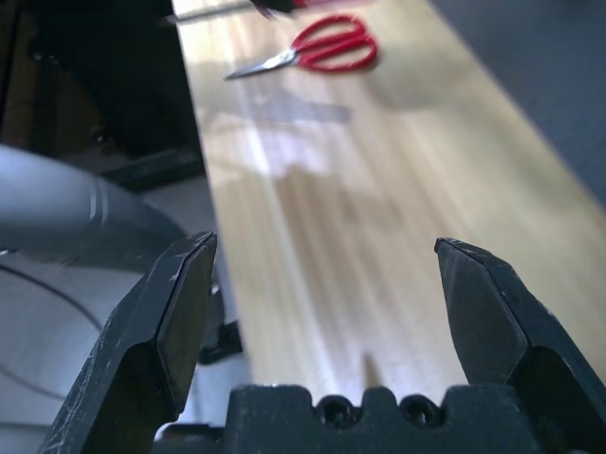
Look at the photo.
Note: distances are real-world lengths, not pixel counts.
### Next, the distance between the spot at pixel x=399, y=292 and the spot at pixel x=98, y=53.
It comes to 894 mm.

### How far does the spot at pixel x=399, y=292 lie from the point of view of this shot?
Approximately 283 mm.

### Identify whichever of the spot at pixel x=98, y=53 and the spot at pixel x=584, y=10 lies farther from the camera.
The spot at pixel x=98, y=53 is further.

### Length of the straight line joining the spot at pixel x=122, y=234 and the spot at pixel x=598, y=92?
Straight line: 455 mm.

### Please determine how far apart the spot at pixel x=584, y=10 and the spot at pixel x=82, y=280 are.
About 1159 mm, straight-line.

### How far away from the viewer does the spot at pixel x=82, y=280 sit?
It's about 1049 mm away.

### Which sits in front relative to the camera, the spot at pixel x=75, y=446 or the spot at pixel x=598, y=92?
The spot at pixel x=75, y=446 is in front.

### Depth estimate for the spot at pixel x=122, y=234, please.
It's roughly 431 mm from the lens.

